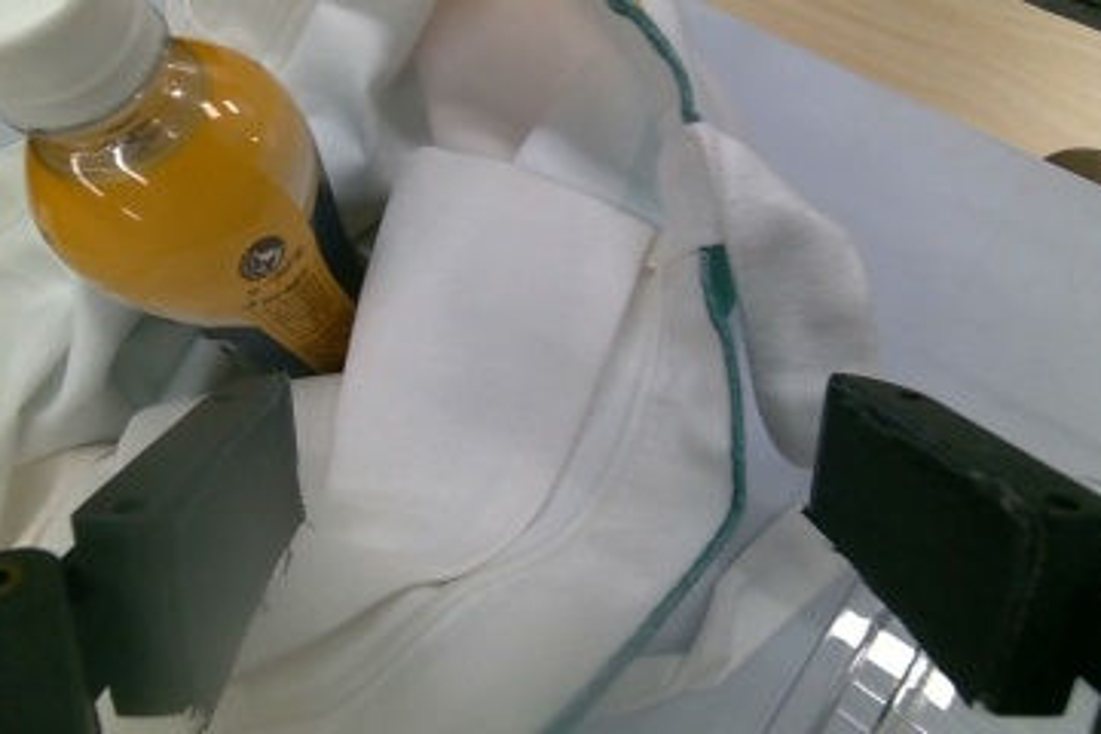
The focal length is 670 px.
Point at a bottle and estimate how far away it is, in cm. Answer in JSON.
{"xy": [175, 181], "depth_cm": 12.3}
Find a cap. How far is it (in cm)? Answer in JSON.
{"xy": [59, 56], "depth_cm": 10.0}
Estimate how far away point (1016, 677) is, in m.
0.067
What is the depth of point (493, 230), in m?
0.164
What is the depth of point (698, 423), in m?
0.140
